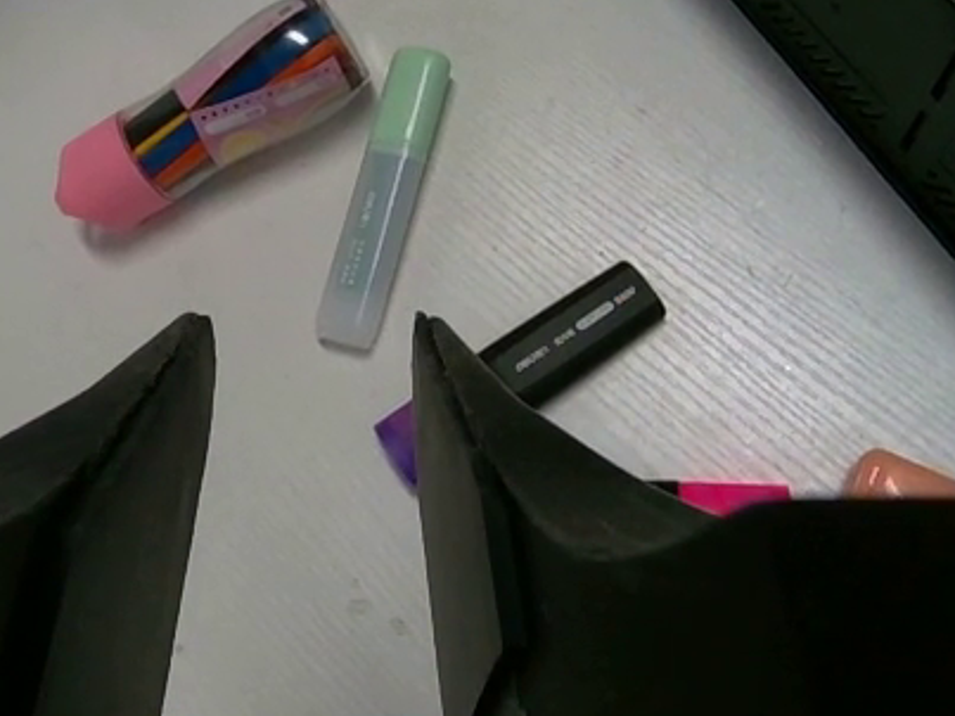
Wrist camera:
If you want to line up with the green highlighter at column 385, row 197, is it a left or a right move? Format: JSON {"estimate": "right"}
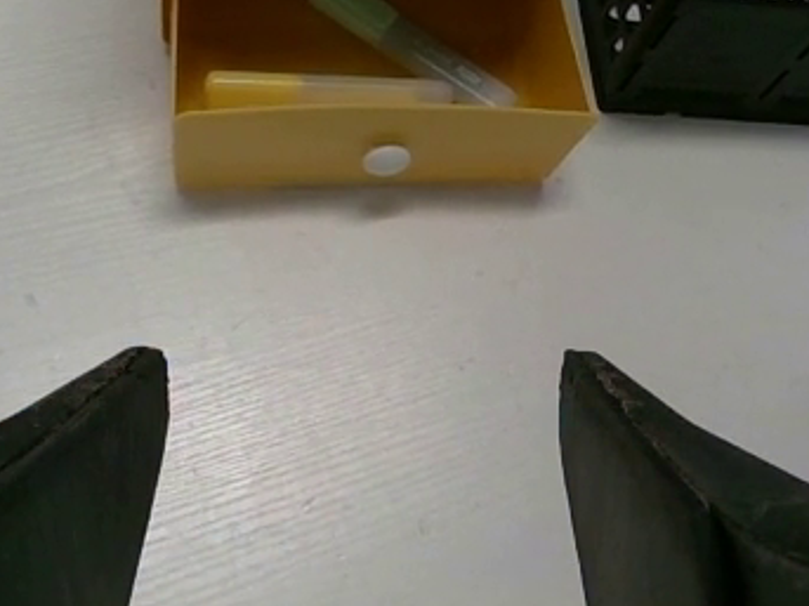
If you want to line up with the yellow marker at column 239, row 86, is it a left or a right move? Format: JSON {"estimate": "left"}
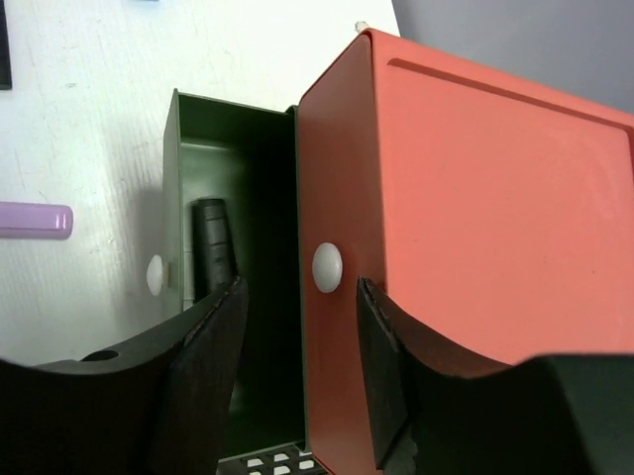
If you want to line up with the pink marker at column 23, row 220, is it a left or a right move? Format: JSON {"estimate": "left"}
